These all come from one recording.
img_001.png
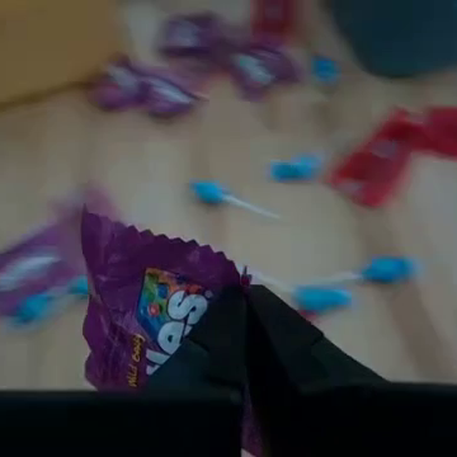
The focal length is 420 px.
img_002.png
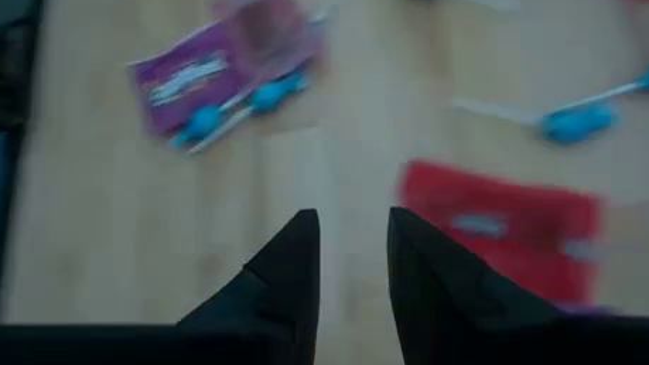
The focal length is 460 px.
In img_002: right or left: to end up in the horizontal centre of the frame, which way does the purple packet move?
Right.
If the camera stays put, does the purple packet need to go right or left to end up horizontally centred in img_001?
Right.
